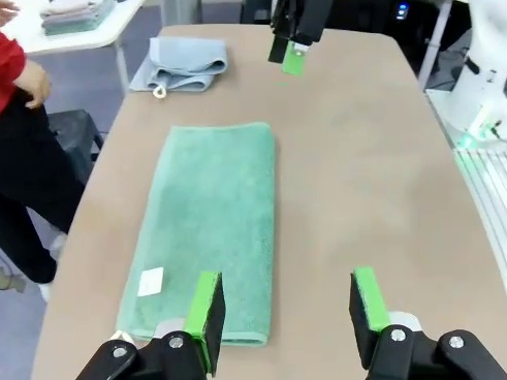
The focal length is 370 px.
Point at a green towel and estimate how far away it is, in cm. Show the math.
Location: (209, 218)
Opposite edges: (141, 228), (273, 235)
Apparent size = √((273 − 141)² + (235 − 228)²) = 132 px
Physical size ≈ 17.6 cm
Depth = focal length × physical size / apparent size = 370 × 17.6 / 132 = 49.3 cm
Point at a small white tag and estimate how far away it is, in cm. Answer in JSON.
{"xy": [151, 277], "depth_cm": 42.3}
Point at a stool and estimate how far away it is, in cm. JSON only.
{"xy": [73, 127], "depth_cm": 128.5}
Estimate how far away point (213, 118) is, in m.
0.63
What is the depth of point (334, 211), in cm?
51.5
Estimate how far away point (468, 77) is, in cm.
79.3
